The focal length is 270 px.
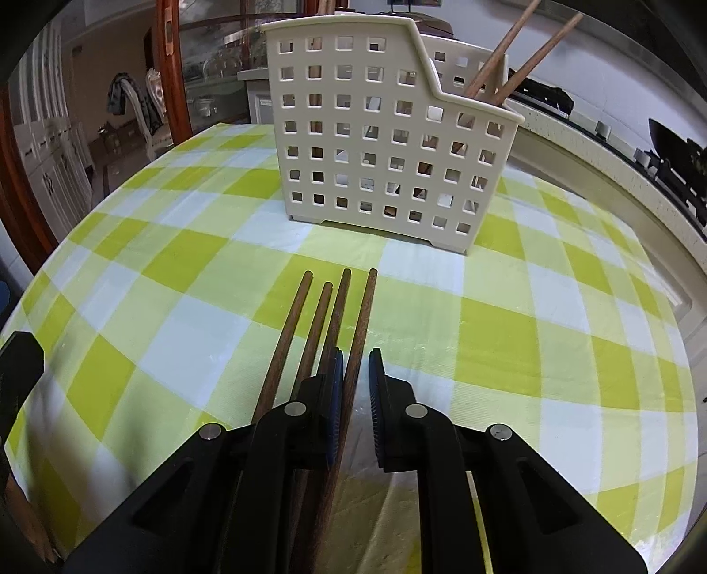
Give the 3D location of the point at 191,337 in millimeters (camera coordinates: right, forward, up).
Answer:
(-94, 135, -26)

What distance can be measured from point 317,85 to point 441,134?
0.073 metres

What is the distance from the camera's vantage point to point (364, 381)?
0.126 m

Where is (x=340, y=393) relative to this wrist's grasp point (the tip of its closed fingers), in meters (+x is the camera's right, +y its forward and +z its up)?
(-0.007, -0.032, -0.001)

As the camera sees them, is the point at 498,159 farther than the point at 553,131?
No

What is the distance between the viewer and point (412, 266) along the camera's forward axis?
17.7 centimetres

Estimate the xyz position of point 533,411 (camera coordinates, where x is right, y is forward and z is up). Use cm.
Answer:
(9.6, 11.4, -6.4)

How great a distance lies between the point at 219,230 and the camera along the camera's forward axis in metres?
0.196

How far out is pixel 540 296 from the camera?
0.165 metres

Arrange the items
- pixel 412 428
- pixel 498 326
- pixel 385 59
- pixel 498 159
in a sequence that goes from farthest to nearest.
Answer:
pixel 498 326
pixel 498 159
pixel 385 59
pixel 412 428

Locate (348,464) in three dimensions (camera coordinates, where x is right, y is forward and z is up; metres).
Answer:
(-0.003, 0.099, -0.073)

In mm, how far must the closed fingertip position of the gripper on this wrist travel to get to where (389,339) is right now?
24

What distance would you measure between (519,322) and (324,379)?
5.05 inches

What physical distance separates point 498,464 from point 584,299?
0.195 meters

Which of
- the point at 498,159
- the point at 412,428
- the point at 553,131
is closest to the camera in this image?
the point at 412,428

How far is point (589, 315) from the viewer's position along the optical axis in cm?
15.5

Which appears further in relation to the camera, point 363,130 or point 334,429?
point 363,130

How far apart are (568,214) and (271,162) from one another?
0.367 m

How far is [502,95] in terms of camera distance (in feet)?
0.406

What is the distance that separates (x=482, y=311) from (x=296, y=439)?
132 mm

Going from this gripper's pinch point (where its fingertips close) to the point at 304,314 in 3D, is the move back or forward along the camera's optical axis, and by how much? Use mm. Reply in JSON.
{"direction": "forward", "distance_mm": 20}

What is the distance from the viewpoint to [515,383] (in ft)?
0.410

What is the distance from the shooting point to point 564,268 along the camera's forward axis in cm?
18.7

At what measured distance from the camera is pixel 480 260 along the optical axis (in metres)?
0.185

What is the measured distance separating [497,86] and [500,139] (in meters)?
0.065

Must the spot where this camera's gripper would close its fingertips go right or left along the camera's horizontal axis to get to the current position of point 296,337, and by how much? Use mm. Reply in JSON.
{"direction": "left", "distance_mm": 32}

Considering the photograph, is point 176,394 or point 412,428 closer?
point 412,428
